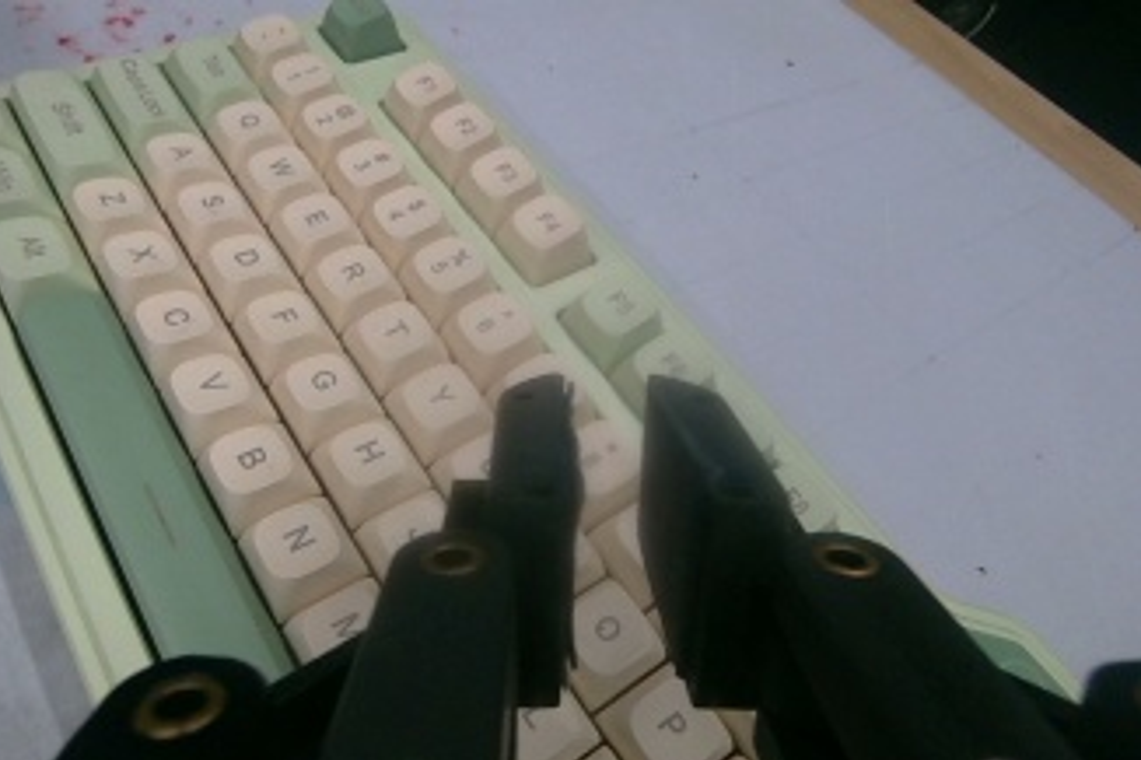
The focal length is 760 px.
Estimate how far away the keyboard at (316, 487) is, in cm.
15.9
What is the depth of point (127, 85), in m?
0.19
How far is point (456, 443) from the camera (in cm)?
15.2
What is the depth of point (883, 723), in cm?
5.3
